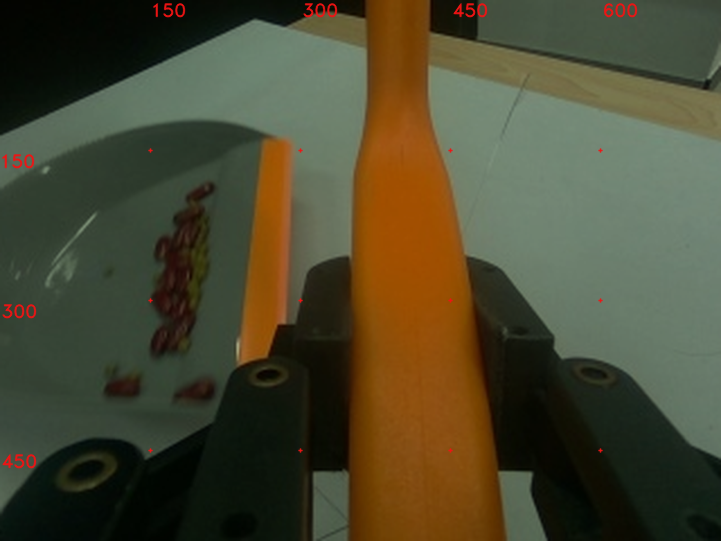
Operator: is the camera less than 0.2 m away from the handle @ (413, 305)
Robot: Yes
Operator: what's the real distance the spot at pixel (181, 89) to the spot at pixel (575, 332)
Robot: 0.388 m
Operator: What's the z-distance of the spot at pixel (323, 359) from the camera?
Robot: 0.077 m
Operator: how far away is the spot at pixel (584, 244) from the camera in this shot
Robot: 0.248 m
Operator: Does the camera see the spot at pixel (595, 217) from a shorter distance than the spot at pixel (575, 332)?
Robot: No
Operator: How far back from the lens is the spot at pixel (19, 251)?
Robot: 0.249 m
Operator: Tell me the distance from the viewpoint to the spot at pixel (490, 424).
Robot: 0.077 m
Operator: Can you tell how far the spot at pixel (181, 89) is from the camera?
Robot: 0.436 m
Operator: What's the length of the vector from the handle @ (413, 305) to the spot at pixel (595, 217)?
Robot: 0.212 m
